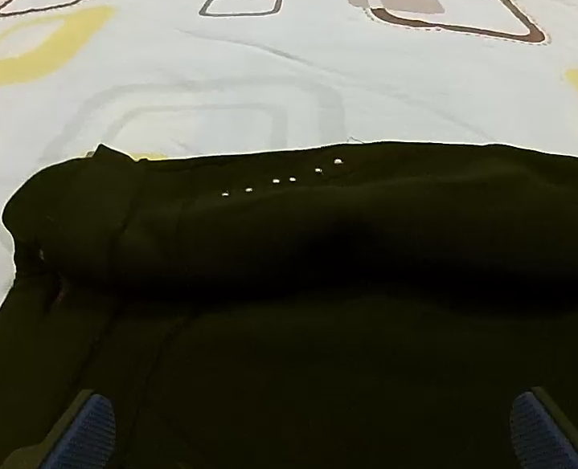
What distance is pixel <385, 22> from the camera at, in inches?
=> around 22 inches
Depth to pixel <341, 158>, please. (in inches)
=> around 13 inches
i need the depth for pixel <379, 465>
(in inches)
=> around 7 inches
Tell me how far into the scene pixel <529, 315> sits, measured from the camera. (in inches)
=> around 9 inches
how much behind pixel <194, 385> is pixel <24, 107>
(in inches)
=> around 9 inches
